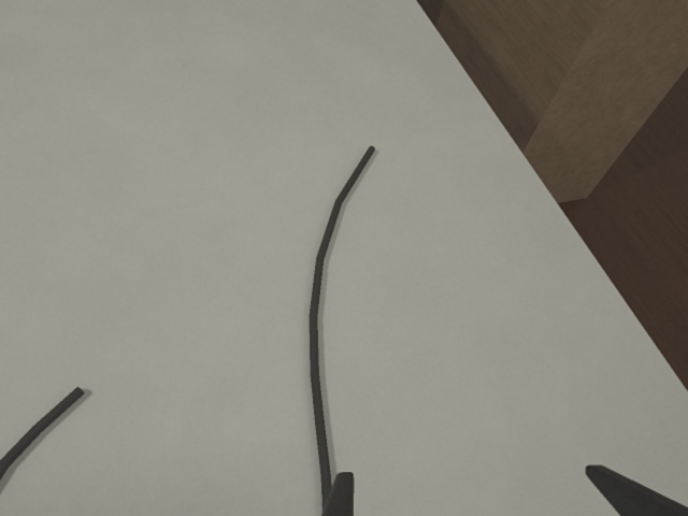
Quick one: depth of the point at (292, 81)?
A) 118.7 cm
B) 38.9 cm
C) 207.5 cm
D) 67.9 cm
Answer: B) 38.9 cm
Quick one: depth of the point at (77, 515)?
A) 12.9 cm
B) 21.4 cm
Answer: B) 21.4 cm
Quick one: depth of the point at (182, 402)?
A) 24.6 cm
B) 38.9 cm
Answer: A) 24.6 cm
